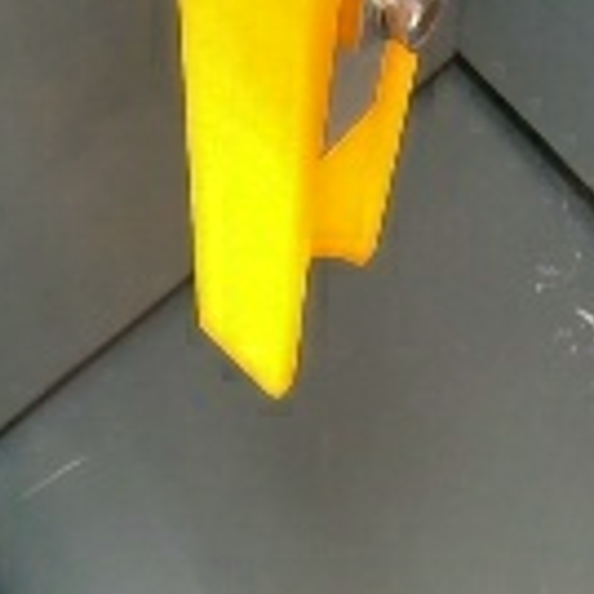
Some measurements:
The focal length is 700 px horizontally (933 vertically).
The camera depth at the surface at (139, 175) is 33 cm.
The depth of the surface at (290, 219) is 15 cm.
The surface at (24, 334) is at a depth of 31 cm.
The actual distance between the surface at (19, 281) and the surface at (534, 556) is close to 24 cm.
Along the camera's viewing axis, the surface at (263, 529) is 31 cm out.
